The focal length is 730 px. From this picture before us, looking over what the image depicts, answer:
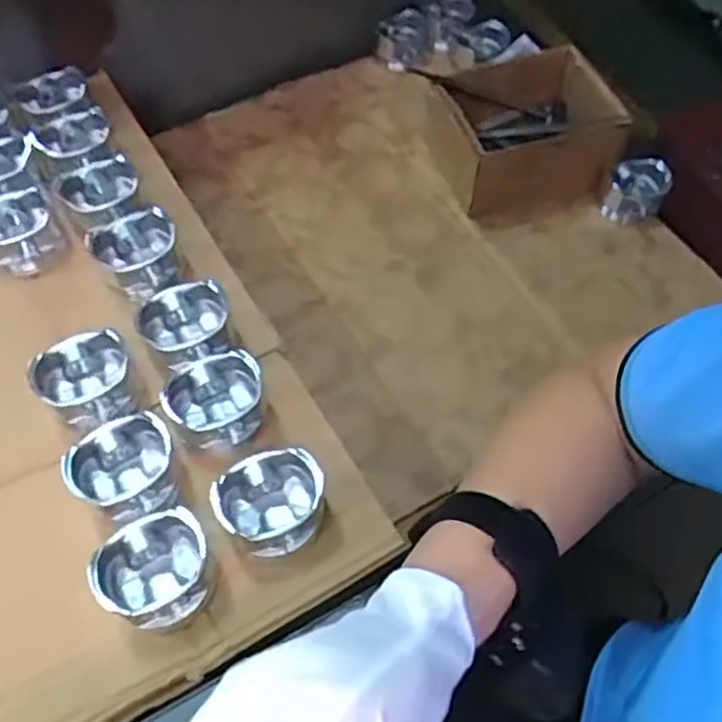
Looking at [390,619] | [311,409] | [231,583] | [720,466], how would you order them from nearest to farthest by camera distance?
[390,619]
[720,466]
[231,583]
[311,409]

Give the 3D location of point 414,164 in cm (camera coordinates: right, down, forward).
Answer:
(6.5, -24.0, 88.9)

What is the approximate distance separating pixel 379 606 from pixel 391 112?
0.775 meters

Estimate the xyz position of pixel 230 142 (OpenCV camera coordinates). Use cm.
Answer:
(-16.5, -27.6, 91.9)

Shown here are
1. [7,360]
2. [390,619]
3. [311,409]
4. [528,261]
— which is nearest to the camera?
[390,619]

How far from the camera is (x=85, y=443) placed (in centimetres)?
53.2

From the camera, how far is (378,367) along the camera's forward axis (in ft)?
2.444

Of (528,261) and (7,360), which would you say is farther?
(528,261)

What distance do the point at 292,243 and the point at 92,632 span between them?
0.475m

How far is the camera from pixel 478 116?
900 mm

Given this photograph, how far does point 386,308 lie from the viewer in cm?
77.0

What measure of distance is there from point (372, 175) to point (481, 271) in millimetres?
199

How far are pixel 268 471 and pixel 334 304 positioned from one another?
0.993 ft

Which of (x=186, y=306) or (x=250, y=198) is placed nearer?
(x=186, y=306)

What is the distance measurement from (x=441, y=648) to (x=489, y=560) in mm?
57

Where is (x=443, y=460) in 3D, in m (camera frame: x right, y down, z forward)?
(0.079, 0.095, 0.694)

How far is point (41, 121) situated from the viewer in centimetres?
74.3

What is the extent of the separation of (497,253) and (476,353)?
12.0cm

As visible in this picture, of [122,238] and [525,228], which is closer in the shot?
[122,238]

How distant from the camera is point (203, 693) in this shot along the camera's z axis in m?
0.390

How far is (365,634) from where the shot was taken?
27.1cm

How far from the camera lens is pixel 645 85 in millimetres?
747

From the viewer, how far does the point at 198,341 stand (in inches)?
23.04
